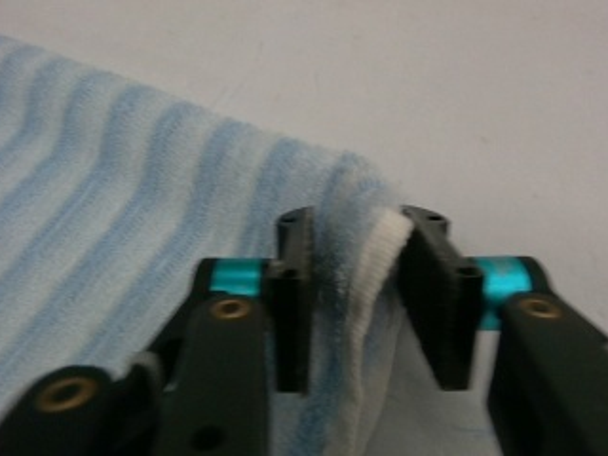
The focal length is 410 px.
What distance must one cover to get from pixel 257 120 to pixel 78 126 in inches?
2.21

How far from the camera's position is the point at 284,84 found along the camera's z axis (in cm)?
14.7

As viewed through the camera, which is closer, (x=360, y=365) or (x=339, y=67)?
(x=360, y=365)

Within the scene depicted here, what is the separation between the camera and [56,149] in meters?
0.136

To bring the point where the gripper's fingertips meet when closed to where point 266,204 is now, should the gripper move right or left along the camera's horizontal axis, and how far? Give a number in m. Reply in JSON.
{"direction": "left", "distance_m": 0.021}

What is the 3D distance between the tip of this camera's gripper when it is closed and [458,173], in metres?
0.042

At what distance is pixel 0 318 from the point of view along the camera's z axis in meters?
0.120

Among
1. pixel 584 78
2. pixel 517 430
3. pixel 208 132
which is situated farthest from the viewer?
pixel 584 78

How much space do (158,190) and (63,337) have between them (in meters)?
0.042

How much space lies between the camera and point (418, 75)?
140 millimetres

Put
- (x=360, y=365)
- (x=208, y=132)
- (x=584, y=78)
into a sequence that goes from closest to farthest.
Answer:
1. (x=360, y=365)
2. (x=208, y=132)
3. (x=584, y=78)

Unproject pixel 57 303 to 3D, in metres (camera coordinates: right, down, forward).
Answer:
(-0.061, 0.019, 0.103)

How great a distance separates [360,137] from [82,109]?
8.8 centimetres

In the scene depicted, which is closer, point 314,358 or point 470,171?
point 314,358

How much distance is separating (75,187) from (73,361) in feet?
0.174

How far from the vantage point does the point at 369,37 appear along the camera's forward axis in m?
0.152

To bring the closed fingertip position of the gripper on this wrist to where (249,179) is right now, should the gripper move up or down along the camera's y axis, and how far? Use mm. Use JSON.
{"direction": "up", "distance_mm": 18}

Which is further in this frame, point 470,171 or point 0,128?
point 0,128

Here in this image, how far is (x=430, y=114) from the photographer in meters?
0.132

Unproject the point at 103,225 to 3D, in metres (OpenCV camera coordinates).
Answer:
(-0.054, -0.001, 0.112)

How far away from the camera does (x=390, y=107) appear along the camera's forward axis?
136 mm

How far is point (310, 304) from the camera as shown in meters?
0.073

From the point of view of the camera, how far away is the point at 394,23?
15.3 cm

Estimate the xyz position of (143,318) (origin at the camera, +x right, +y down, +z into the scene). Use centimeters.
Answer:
(-3.8, 2.1, 9.8)

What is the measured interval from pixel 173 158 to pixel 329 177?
0.043 meters

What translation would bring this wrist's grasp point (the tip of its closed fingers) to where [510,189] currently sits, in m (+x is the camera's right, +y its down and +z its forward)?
(0.047, -0.018, 0.005)
